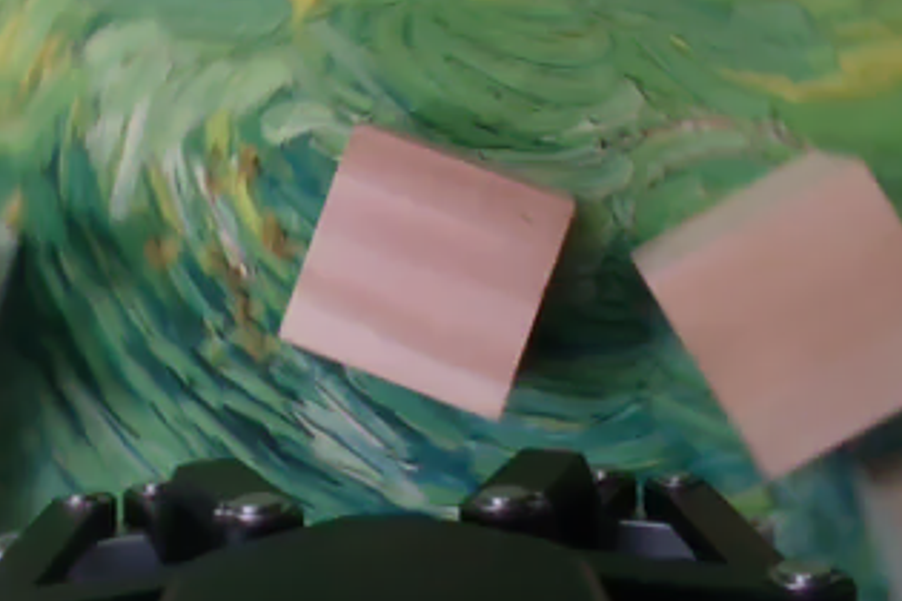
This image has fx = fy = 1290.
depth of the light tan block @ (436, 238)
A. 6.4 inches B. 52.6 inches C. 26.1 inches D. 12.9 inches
D
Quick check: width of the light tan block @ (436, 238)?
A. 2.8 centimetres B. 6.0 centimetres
B
